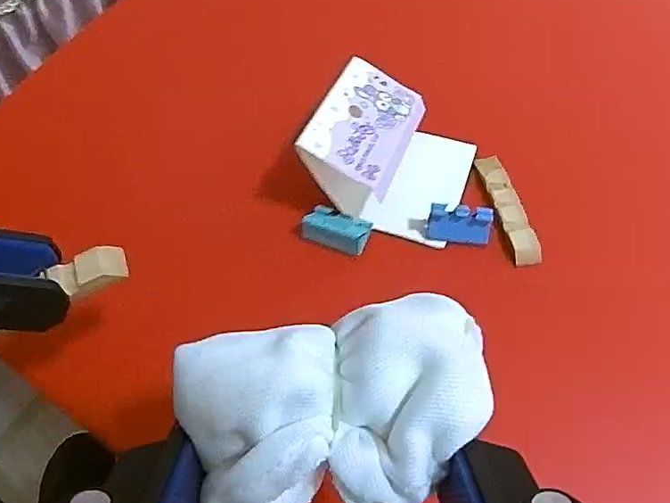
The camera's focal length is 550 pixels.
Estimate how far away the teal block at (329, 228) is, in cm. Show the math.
Actual size: about 2.8 cm
Edges: (303, 218), (366, 242)
Size in pixels = sqrt((366 - 303)^2 + (242 - 218)^2) = 67 px
Depth = focal length * actual size / size in pixels = 550 * 2.8 / 67 = 23.0 cm
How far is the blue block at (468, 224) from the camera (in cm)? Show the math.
Actual size: about 2.7 cm
Edges: (426, 223), (493, 225)
Size in pixels = sqrt((493 - 426)^2 + (225 - 223)^2) = 67 px
Depth = focal length * actual size / size in pixels = 550 * 2.7 / 67 = 22.2 cm
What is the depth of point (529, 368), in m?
0.187
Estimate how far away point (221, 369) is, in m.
0.104
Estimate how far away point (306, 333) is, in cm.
10.9
